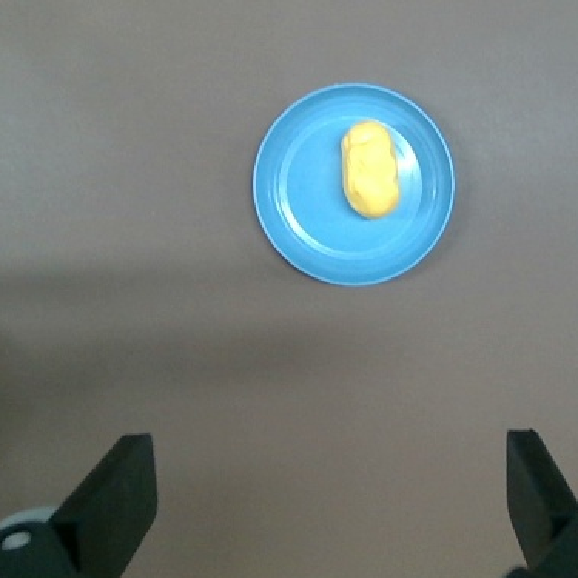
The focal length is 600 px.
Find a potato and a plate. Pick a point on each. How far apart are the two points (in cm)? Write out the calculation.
Potato: at (369, 170), depth: about 55.1 cm
Plate: at (307, 222), depth: about 60.3 cm
Gap in the image plane: about 7.9 cm
Depth gap = 60.3 - 55.1 = 5.2 cm
Total distance = sqrt(gap in the image plane^2 + depth gap^2) = sqrt(7.9^2 + 5.2^2) = 9.5 cm
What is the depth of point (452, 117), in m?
0.603
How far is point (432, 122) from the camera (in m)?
0.586
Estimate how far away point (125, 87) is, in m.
0.608
